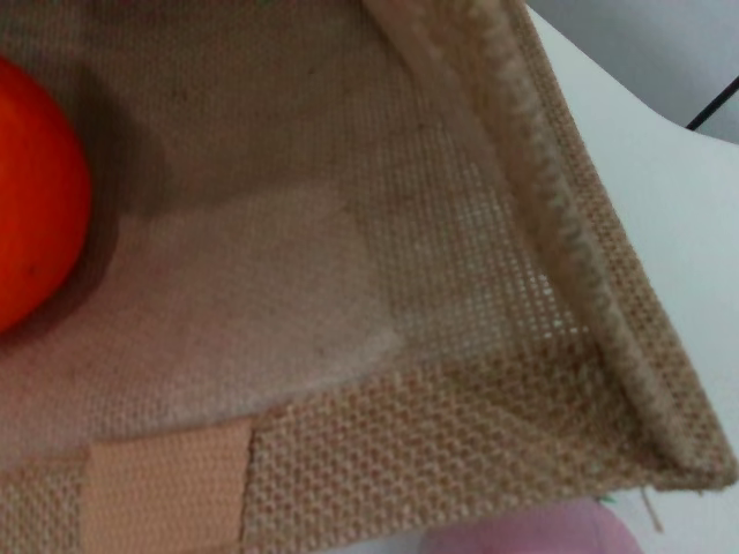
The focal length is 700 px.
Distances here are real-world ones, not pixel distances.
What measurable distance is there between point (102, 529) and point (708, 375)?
7.78 inches

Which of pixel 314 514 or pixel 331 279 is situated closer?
pixel 314 514

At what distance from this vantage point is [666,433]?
0.349ft

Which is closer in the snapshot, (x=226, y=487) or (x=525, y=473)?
(x=525, y=473)

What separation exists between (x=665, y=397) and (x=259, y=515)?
2.98 inches

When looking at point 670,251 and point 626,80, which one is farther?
point 626,80

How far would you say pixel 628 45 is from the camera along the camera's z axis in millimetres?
311

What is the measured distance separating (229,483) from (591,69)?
9.08 inches

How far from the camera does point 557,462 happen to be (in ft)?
0.366

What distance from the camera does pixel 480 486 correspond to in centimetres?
11.5

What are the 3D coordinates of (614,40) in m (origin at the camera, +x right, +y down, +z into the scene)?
(0.106, -0.106, 0.314)

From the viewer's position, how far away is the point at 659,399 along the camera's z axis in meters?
0.110

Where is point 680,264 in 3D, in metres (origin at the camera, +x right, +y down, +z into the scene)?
(0.112, -0.005, 0.259)

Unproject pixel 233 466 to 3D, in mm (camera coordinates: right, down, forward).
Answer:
(-28, 37, 139)

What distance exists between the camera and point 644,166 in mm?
275

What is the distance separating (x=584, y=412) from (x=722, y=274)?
0.175m

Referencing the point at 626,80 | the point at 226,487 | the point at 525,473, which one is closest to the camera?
the point at 525,473

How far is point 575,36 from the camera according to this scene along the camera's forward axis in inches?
12.72

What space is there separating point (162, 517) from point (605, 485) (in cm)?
8.5

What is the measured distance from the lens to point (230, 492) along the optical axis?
0.137m

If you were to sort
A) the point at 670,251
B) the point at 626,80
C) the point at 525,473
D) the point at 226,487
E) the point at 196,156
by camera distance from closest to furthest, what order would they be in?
the point at 525,473, the point at 226,487, the point at 196,156, the point at 670,251, the point at 626,80

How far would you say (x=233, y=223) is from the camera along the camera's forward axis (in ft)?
0.599

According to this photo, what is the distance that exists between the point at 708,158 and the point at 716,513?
0.457 feet
